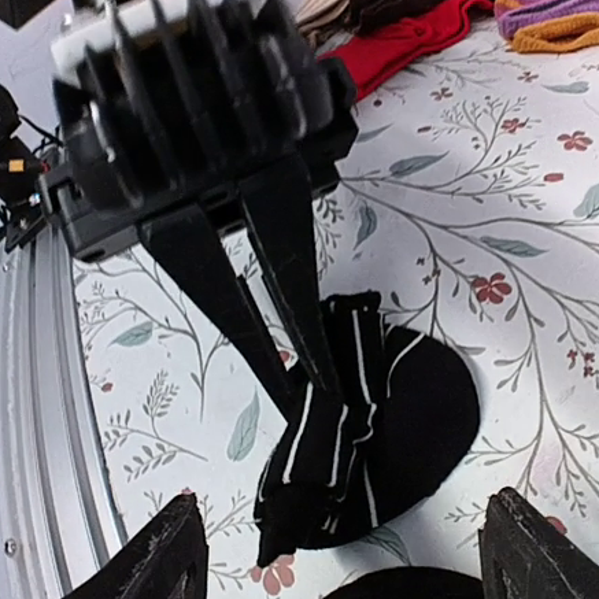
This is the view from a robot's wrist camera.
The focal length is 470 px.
> Robot self-check: advance 30 centimeters in gripper direction; still short of the striped sock at <553, 7>?
A) Yes B) No
B
> Robot, how far up or down in your own frame do you need to shift to line up with the striped sock at <553, 7>?
A) down: 14.0 centimeters B) up: 14.0 centimeters
B
> Is the floral cloth at <562, 215> to the gripper's left or to its right?
A) right B) left
A
> Give the straight-line distance between the red sock at <373, 58> and the tool tip.
A) 28.5 centimeters B) 50.7 centimeters
A
> Left/right offset of the striped sock at <553, 7> with respect to the end effector?
A) left: 13.7 centimeters B) right: 13.7 centimeters
B
> Based on the hand-eye camera, up or down to aim at the floral cloth at <562, 215>?
A) up B) down
A
> How far does the hand need to go straight ahead to be even with the floral cloth at <562, 215>?
A) 5.2 centimeters B) 11.2 centimeters
B
